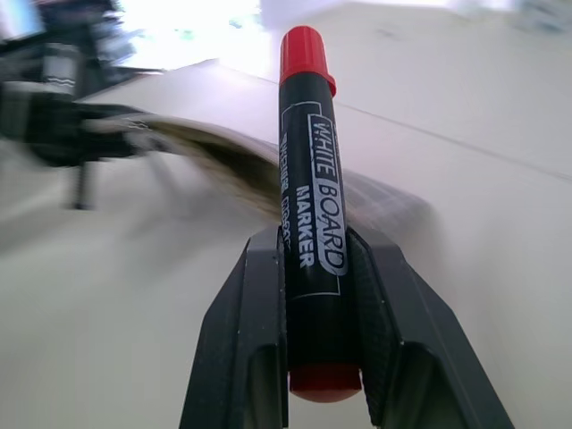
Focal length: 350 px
* **point (110, 139) distance from the red marker at pixel (309, 215):** 22.3 cm
* **point (110, 139) minus point (258, 248) depth:** 17.5 cm
* **the red marker at pixel (309, 215) distance from viewpoint:** 8.7 cm
* **point (543, 24) depth:** 46.7 cm
* **farther of point (392, 127) and point (148, 74):** Point (148, 74)
* **point (324, 236) range from camera:** 8.3 cm
* **point (288, 198) camera range:** 9.4 cm
* **3D distance between point (288, 198) and point (543, 24):** 56.5 cm
